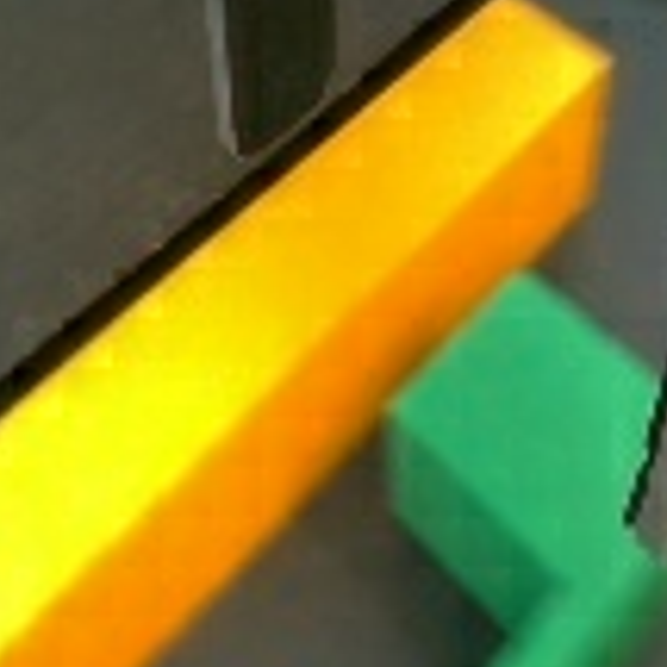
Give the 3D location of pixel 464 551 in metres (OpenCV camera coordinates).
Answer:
(0.029, 0.037, 0.215)

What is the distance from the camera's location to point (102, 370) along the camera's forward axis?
21.6cm

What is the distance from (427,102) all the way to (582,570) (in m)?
0.108

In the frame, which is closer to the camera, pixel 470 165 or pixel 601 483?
pixel 601 483

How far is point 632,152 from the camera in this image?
0.979 feet

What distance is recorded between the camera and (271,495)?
0.227 meters

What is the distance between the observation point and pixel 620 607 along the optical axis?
0.612ft

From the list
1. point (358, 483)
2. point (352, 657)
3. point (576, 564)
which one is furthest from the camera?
point (358, 483)

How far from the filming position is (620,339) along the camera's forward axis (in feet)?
0.851

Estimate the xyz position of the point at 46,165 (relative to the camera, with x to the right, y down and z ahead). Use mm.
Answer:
(-75, -32, 265)

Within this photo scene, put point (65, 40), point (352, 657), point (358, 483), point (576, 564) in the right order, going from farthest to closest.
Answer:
1. point (65, 40)
2. point (358, 483)
3. point (352, 657)
4. point (576, 564)

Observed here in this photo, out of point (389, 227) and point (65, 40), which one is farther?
point (65, 40)

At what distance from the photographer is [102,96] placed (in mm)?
273

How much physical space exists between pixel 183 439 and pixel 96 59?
10.4 cm

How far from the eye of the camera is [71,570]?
19.0cm

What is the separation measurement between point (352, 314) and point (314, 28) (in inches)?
2.34

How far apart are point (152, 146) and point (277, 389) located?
0.299 ft

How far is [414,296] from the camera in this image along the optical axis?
0.781ft

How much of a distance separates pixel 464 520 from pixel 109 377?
8.0cm

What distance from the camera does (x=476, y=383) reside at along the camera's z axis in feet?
0.707

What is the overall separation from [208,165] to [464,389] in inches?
4.21

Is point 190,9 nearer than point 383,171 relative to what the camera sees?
No

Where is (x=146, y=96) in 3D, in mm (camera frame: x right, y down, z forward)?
(-51, -48, 279)
